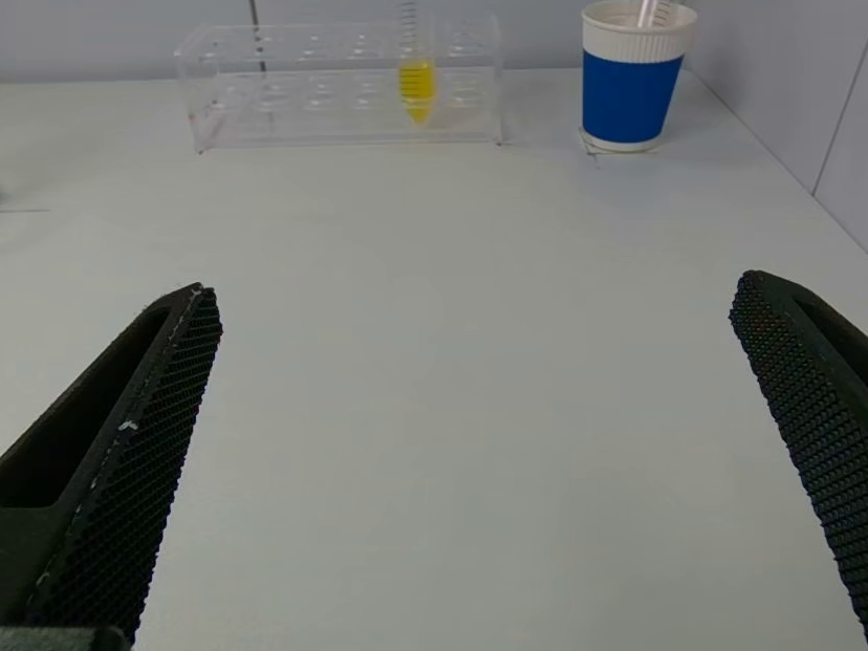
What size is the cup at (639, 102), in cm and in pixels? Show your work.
Physical size ≈ 8.7 cm
Edge pixels: (639, 27), (639, 150)
Size in pixels = 150 - 27 = 123 px
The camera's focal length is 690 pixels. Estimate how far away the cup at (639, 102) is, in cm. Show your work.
Depth = focal length × physical size / size in pixels = 690 × 8.7 / 123 = 48.8 cm
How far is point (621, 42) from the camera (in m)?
0.448
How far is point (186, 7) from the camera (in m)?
0.638
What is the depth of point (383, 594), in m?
0.227
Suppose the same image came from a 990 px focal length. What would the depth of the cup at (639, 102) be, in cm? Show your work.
Depth = focal length × physical size / size in pixels = 990 × 8.7 / 123 = 70.0 cm
